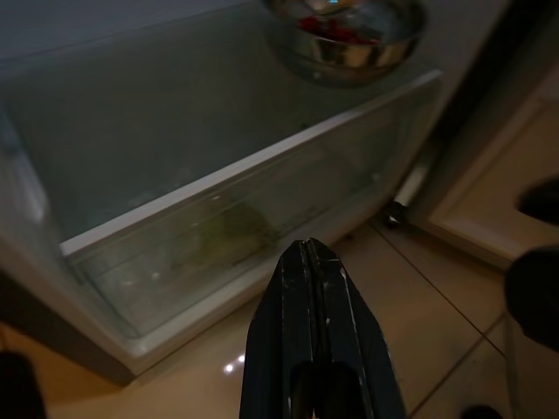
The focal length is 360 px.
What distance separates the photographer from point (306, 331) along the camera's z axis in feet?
0.234

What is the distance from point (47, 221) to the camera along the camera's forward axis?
282 millimetres

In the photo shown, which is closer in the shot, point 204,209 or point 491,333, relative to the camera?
point 204,209

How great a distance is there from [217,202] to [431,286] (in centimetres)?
49.6

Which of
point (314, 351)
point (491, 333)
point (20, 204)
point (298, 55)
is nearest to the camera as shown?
point (314, 351)

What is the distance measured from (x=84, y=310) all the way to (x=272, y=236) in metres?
0.262

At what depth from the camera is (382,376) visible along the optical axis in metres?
0.066

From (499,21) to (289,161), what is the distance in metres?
0.277

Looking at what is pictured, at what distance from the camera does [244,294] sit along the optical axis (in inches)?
21.29

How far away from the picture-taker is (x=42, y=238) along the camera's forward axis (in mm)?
257

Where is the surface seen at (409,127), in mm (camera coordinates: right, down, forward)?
(184, -115, 512)

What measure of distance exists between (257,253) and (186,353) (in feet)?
0.655

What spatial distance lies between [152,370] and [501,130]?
58.2 centimetres

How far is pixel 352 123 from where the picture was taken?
1.254 feet

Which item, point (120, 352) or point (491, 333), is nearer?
point (120, 352)

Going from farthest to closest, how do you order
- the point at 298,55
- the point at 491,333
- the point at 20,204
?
the point at 491,333 → the point at 298,55 → the point at 20,204

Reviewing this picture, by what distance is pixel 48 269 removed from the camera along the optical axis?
232 millimetres

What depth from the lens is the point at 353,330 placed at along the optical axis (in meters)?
0.072

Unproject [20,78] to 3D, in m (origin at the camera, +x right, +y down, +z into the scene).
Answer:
(-0.284, -0.140, 0.387)

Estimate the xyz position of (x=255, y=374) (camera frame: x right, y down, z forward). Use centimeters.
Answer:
(-0.5, 3.1, 6.7)

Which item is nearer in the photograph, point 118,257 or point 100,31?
point 118,257

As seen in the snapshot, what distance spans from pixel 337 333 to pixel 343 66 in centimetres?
31.4

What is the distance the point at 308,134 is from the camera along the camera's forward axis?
1.153ft
